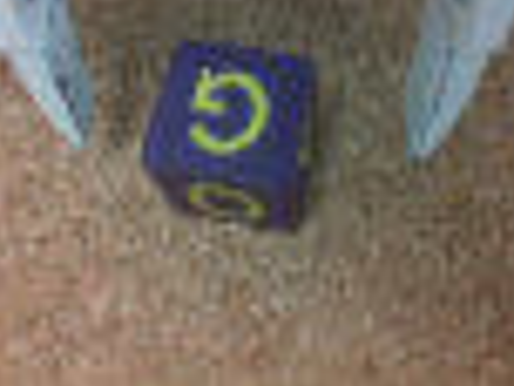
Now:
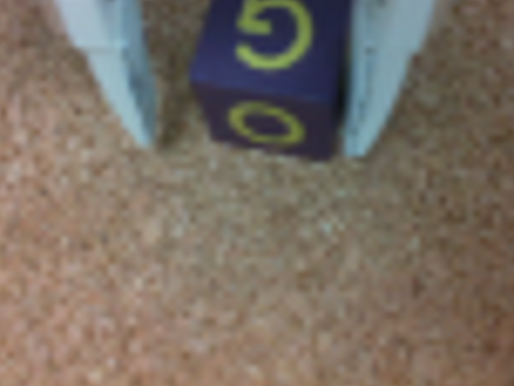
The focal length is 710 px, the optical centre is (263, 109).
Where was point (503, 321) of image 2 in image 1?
out of view
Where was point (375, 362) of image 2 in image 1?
out of view
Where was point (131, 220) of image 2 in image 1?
[78, 294]
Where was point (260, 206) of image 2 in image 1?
[212, 280]
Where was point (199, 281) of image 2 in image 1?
[145, 362]
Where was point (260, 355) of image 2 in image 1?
out of view
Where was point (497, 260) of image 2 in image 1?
[452, 339]
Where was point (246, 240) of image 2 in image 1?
[197, 317]
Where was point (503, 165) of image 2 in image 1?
[460, 236]
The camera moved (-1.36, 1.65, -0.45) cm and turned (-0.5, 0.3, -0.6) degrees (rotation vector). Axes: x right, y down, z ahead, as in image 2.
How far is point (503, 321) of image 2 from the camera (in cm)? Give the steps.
In image 1: out of view, so can't triangulate
Depth ≈ 16.8 cm
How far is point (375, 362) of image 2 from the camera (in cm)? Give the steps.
In image 1: out of view, so can't triangulate
Depth ≈ 16.6 cm
